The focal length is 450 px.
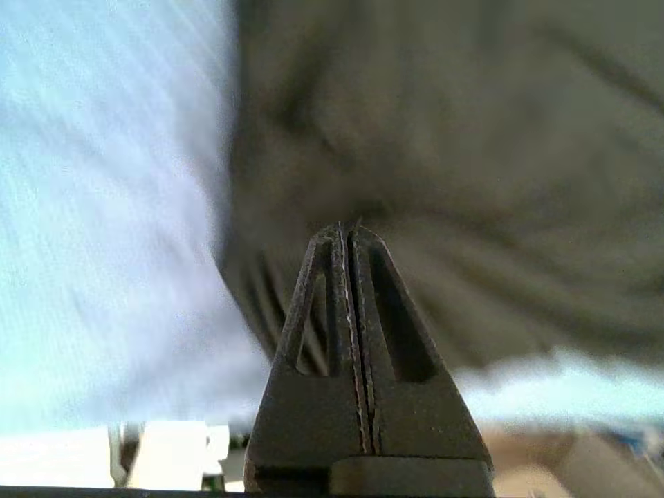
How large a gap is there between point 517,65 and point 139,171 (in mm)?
152

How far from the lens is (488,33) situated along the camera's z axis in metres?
0.17

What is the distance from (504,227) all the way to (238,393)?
151mm

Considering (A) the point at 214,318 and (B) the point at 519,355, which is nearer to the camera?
(A) the point at 214,318

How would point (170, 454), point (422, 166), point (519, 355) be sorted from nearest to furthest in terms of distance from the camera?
point (422, 166), point (519, 355), point (170, 454)

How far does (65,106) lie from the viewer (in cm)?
14.2

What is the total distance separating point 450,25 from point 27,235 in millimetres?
173

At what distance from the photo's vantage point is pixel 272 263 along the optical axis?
189 mm

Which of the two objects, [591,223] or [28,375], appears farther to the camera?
[591,223]

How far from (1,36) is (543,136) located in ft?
0.68

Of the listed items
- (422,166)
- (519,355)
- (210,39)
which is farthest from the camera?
(519,355)

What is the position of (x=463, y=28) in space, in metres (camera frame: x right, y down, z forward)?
(0.049, -0.083, 0.173)

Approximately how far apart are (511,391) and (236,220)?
20.8cm

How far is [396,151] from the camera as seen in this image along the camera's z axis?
0.605 feet

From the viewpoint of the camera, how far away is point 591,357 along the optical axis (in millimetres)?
286

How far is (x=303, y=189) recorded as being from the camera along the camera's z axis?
178 millimetres

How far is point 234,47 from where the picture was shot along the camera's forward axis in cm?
15.2

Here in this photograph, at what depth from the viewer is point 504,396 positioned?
28.5cm

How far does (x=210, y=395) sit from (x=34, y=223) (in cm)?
11.2

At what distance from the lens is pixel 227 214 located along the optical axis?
17.4cm

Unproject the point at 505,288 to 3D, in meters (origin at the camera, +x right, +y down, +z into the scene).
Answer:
(0.088, 0.020, 0.237)

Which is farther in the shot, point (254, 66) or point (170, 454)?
point (170, 454)

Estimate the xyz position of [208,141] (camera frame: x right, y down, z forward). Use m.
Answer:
(-0.045, -0.039, 0.160)
